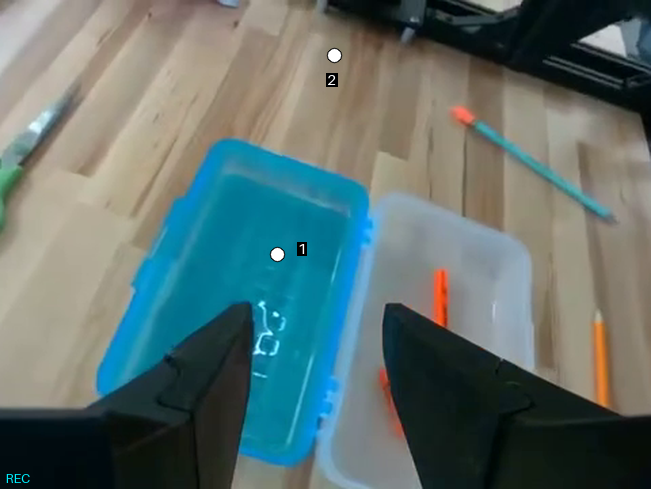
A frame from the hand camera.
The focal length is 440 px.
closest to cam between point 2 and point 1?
point 1
